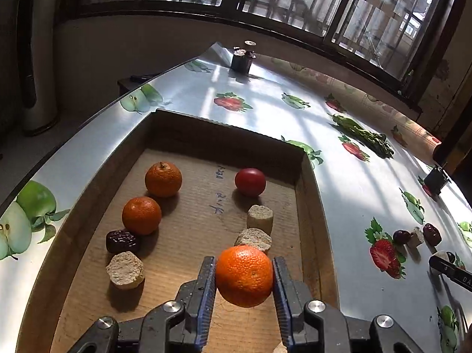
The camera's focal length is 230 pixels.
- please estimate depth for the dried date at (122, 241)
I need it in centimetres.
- 15.4cm
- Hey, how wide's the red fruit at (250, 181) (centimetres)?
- 3.3cm
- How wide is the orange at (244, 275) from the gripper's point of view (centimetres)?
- 2.8cm
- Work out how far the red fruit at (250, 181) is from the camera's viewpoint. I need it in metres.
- 0.231m
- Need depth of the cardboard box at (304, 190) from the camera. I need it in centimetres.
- 25.7cm
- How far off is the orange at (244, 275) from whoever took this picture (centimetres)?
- 10.3cm
